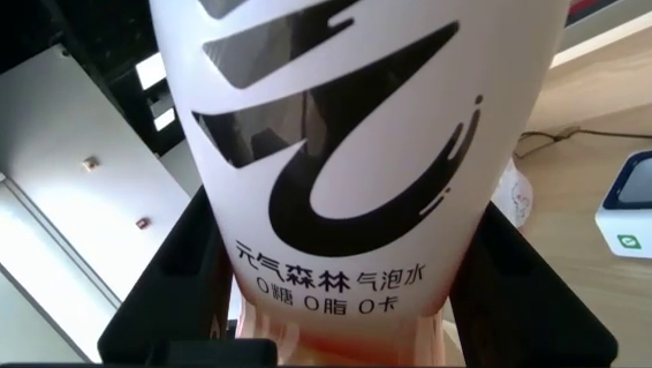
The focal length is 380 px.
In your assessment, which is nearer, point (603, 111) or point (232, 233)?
point (232, 233)

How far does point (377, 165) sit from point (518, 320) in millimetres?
40

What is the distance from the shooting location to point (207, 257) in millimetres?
83

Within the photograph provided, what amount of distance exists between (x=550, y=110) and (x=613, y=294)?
1.638 feet

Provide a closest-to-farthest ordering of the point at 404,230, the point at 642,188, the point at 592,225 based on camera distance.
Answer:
the point at 404,230, the point at 642,188, the point at 592,225

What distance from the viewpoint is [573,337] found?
69mm

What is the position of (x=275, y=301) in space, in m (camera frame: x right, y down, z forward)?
(-0.011, 0.026, 0.084)

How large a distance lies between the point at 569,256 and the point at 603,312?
10.0 centimetres

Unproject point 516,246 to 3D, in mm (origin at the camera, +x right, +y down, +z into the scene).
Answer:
(43, 14, 88)

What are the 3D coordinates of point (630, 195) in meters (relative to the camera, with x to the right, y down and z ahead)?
(0.314, 0.012, 0.404)

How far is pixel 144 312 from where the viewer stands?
70 mm

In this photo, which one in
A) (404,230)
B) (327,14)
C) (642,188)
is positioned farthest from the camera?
(642,188)

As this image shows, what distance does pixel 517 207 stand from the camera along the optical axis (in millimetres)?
583

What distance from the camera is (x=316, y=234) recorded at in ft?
0.226

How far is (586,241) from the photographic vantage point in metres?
0.476

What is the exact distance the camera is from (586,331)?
7.0 centimetres

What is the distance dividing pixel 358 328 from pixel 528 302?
0.034 metres

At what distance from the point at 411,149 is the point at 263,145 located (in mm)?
23

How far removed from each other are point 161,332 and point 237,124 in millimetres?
40

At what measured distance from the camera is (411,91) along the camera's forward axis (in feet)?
0.178

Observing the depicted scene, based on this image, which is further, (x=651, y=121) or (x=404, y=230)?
(x=651, y=121)

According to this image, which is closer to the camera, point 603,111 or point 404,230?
point 404,230

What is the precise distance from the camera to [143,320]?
68mm
